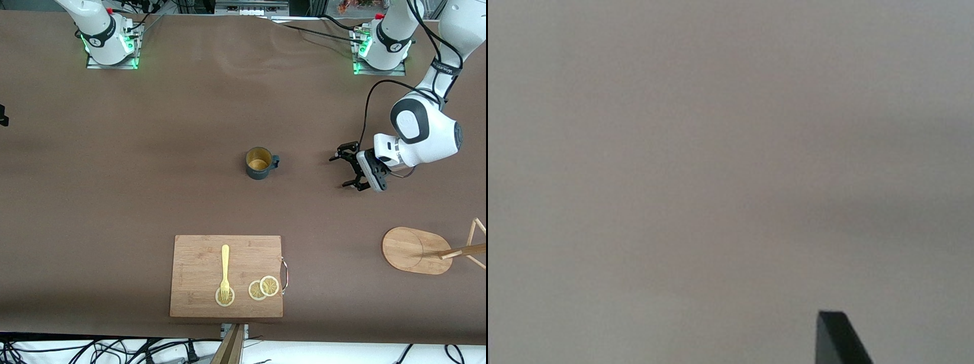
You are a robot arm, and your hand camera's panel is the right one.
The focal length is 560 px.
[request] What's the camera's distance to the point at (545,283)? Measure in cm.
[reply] Close to 59.6 centimetres.
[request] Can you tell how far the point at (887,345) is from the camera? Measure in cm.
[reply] Maybe 64.4 centimetres.
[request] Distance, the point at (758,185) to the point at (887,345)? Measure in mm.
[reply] Estimated: 237 millimetres.
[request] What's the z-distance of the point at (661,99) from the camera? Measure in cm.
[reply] Looks like 53.3 centimetres.
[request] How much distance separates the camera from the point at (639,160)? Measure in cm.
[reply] I'd estimate 55.3 centimetres.
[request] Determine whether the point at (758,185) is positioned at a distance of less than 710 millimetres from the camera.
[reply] Yes
